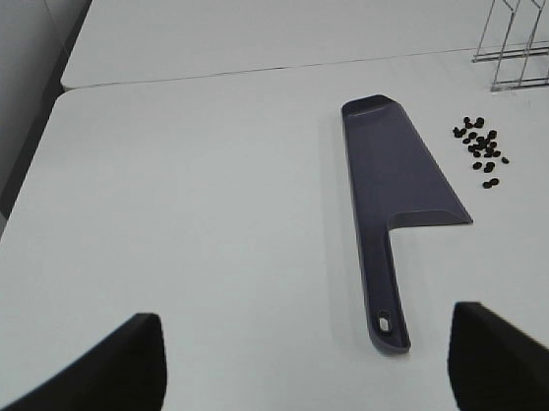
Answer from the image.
Query: From the fingertips, how far forward (along the gripper axis) is the grey-purple dustpan at (393, 198)? [inches]
Result: 13.6
Query: Please say if the grey-purple dustpan at (393, 198) is on the left or right of the tool.
Result: right
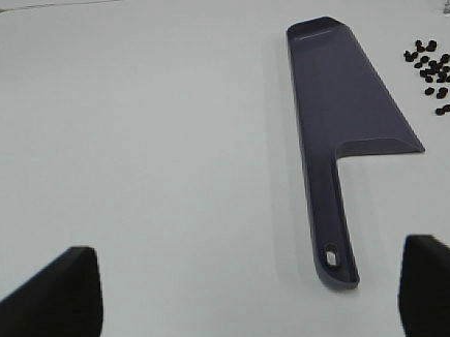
Query: From the fingertips, how far forward (along the gripper axis) is the dustpan at (351, 102)? [inches]
Result: 14.6
Query: Please say if the dustpan at (351, 102) is on the left or right of the tool.
Result: right
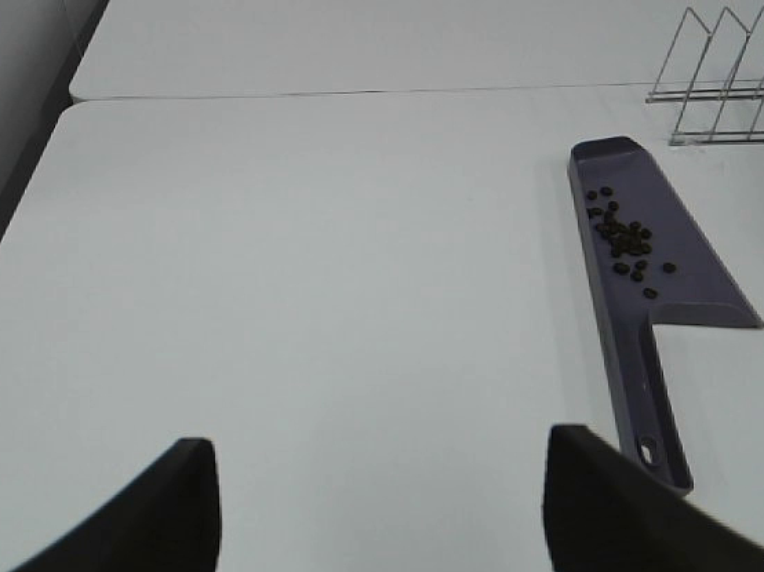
Query: From the fingertips, how far forward (along the gripper axis) is the dustpan at (681, 283)? [inches]
Result: 13.3
Query: Please say if the dustpan at (681, 283) is on the left or right of the tool.
Result: right
